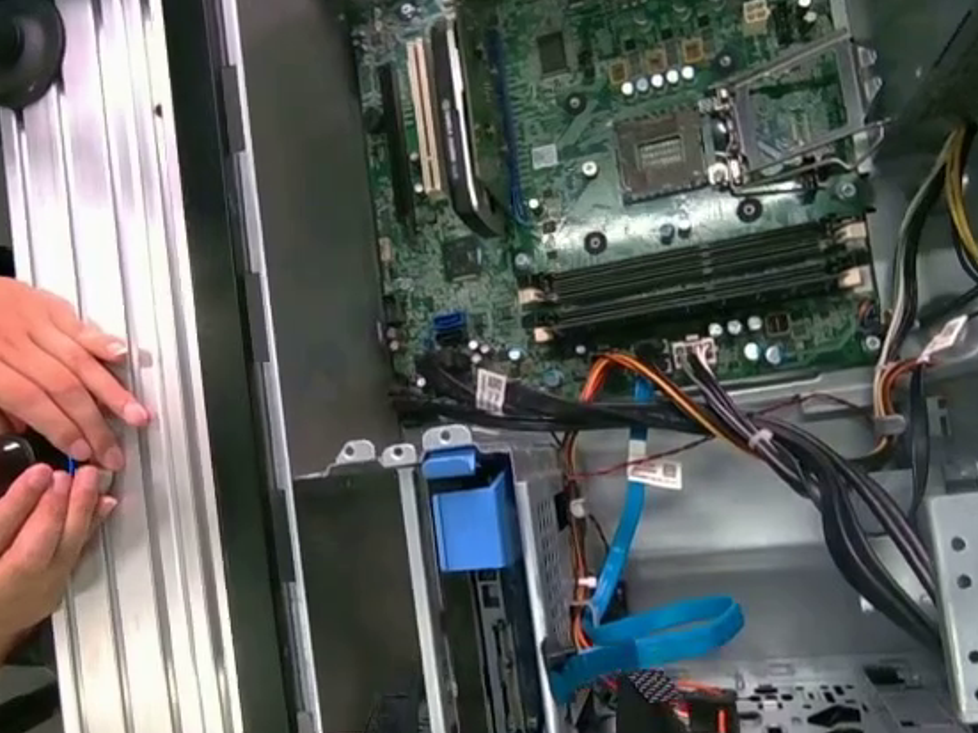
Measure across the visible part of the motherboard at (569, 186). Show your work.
Physical span ≈ 24.9 cm
Edge pixels: (372, 198), (858, 169)
Apparent span = sqrt((858 - 372)^2 + (198 - 169)^2) = 487 px
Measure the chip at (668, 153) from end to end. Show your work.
Physical span ≈ 4.1 cm
Edge pixels: (617, 162), (701, 148)
Apparent span = sqrt((701 - 617)^2 + (162 - 148)^2) = 85 px
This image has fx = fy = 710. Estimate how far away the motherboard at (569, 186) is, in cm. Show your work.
Depth = focal length * physical span / apparent span = 710 * 24.9 / 487 = 36.3 cm
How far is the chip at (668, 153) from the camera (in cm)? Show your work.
Depth = focal length * physical span / apparent span = 710 * 4.1 / 85 = 34.2 cm
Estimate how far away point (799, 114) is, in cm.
33.4
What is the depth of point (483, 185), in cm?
32.1
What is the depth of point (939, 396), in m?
0.264
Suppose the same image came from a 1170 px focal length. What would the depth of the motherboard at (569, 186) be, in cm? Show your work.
Depth = focal length * physical span / apparent span = 1170 * 24.9 / 487 = 59.8 cm
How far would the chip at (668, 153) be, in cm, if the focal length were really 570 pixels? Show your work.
Depth = focal length * physical span / apparent span = 570 * 4.1 / 85 = 27.5 cm
